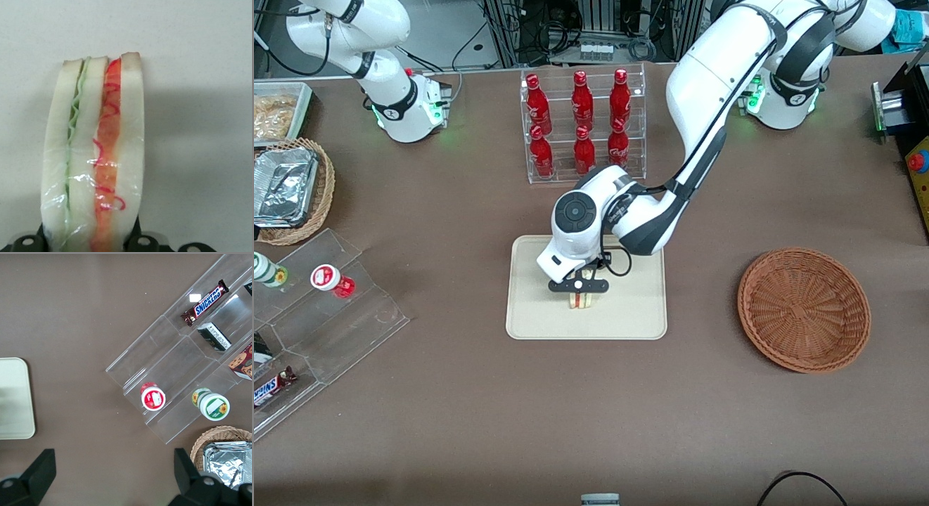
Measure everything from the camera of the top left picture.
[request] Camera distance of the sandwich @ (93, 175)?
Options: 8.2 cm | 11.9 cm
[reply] 11.9 cm
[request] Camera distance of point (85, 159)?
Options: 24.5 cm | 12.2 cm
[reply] 12.2 cm
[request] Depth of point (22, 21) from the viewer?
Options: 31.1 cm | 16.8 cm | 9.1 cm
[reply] 16.8 cm
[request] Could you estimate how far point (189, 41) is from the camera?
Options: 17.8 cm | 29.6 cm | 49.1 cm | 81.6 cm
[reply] 17.8 cm
